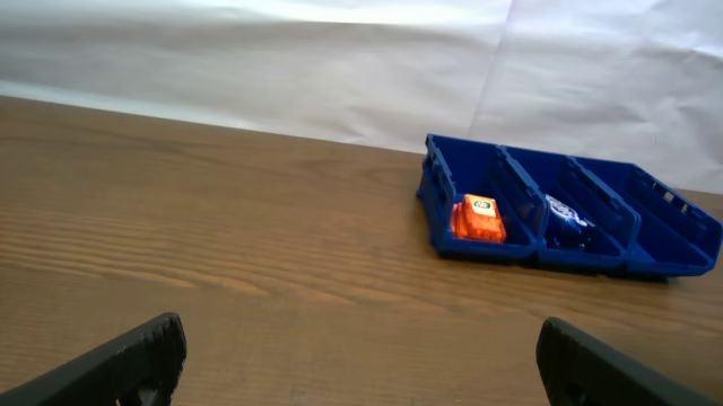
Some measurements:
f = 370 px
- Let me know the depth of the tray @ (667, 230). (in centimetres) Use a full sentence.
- The tray @ (667, 230) appears at a camera distance of 42.8 cm.
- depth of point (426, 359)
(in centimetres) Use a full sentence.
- The range from the camera to point (426, 359) is 28.6 cm.
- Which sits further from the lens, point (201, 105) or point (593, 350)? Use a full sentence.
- Between point (593, 350) and point (201, 105), the greater distance from the camera belongs to point (201, 105).
